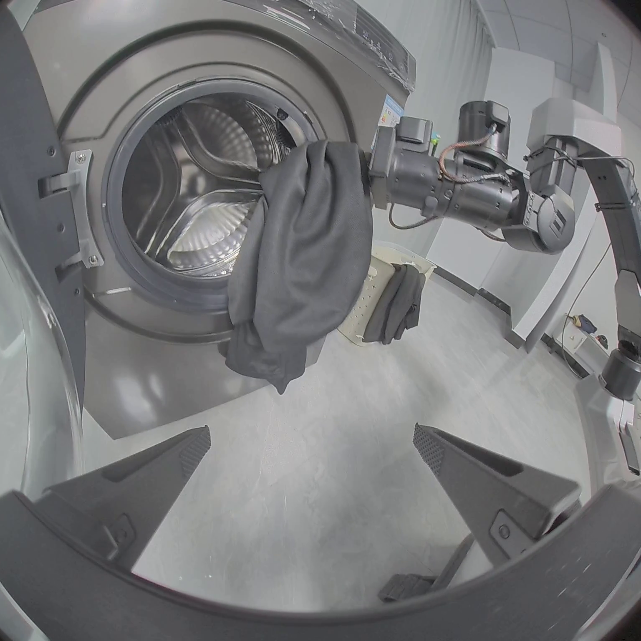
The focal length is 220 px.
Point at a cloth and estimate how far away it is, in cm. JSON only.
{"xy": [395, 314], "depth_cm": 67.5}
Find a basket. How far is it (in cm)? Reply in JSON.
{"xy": [387, 254], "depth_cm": 98.7}
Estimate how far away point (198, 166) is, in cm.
40.0
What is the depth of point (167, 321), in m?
0.296
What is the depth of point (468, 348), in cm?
107.7
